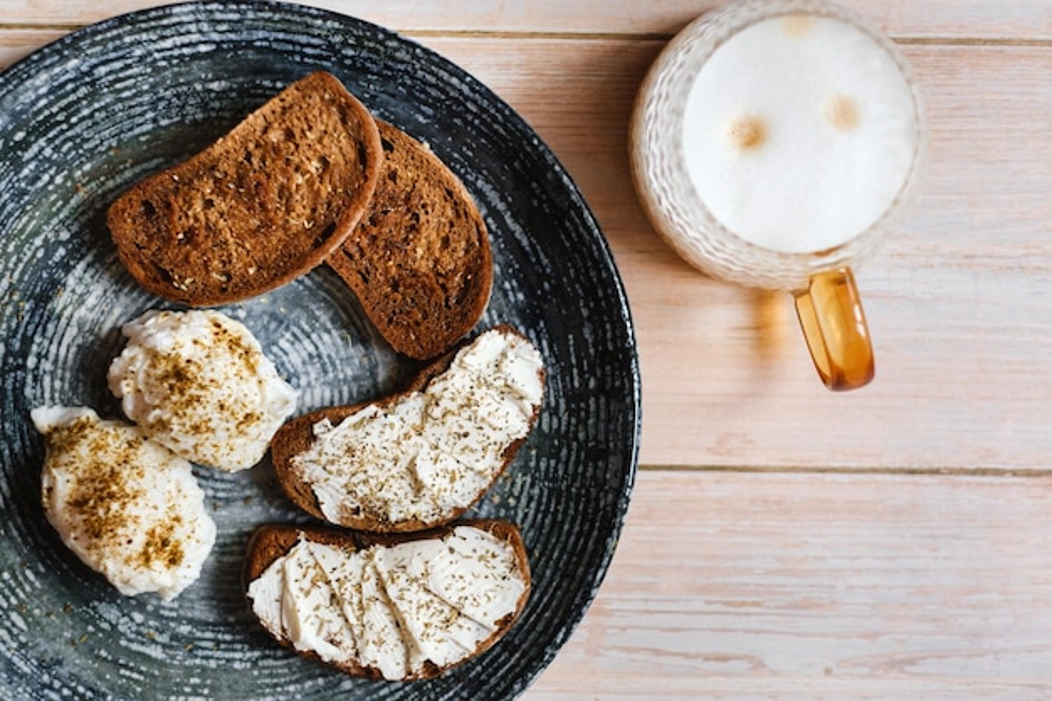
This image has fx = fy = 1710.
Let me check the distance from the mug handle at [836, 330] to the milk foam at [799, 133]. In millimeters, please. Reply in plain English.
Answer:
67 millimetres
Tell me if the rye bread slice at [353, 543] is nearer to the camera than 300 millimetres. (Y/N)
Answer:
N.
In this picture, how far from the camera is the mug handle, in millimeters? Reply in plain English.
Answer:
569 millimetres.
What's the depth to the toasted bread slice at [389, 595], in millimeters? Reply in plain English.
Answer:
About 592 millimetres from the camera.
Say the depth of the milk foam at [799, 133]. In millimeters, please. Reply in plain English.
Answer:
557 millimetres from the camera.
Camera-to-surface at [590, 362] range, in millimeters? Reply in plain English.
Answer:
Approximately 600 millimetres.
